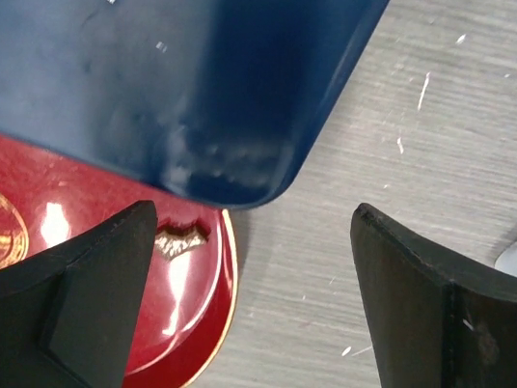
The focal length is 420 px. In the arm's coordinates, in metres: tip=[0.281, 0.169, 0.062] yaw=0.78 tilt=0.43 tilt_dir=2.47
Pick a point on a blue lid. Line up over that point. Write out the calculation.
Blue lid: at (148, 45)
Spot straight below the gripper: (257, 153)
Offset right in the image ≈ -0.026 m
Offset up in the image ≈ 0.061 m
Image right, in the arm's axes = (cos(yaw), sin(yaw)) = (cos(0.78), sin(0.78)) = (0.711, 0.703)
Image up, in the arm's axes = (-sin(yaw), cos(yaw)) = (-0.703, 0.711)
Move = offset right × image right + offset up × image up = -0.026 × (0.711, 0.703) + 0.061 × (-0.703, 0.711) = (-0.061, 0.025) m
Target = tip + move = (0.281, 0.169) + (-0.061, 0.025) = (0.220, 0.194) m
Distance to move = √((-0.061)² + 0.025²) = 0.066 m
Lined up before moving (within 0.02 m)? 0.066 ≥ 0.02, so no
